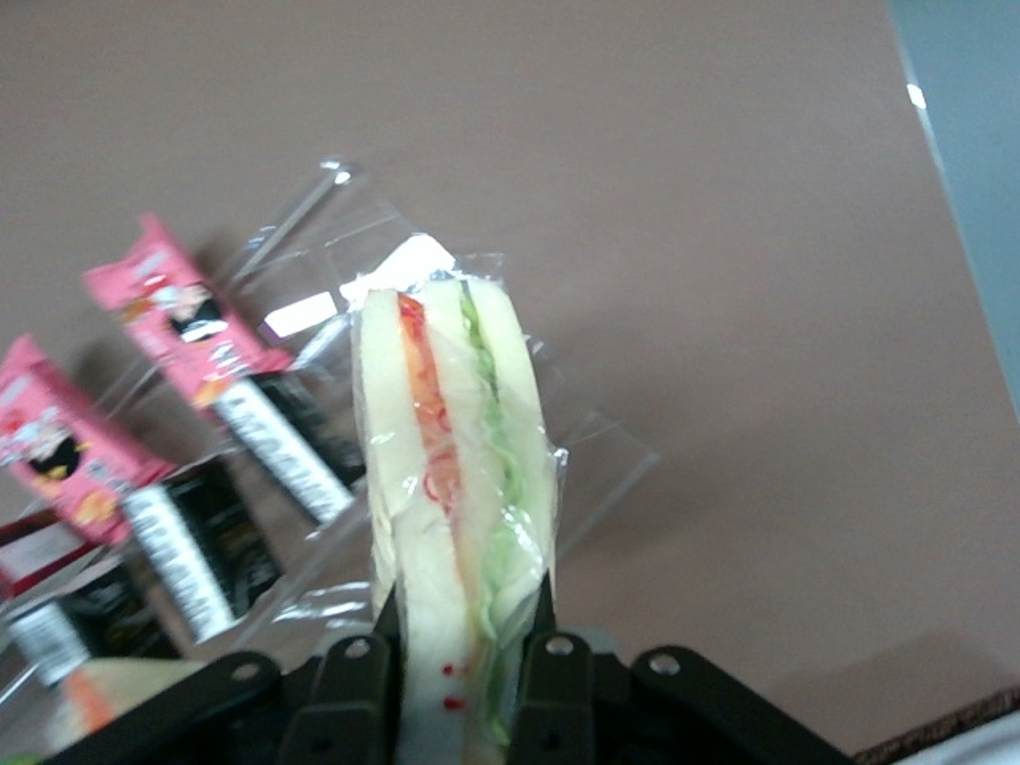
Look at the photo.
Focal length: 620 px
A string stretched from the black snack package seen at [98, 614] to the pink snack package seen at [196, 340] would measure 14.7 cm.
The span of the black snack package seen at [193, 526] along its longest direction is 7.1 cm.
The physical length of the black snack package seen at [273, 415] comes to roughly 7.2 cm.
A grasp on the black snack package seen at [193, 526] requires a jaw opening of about 4.8 cm.
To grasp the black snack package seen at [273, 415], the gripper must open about 3.7 cm.
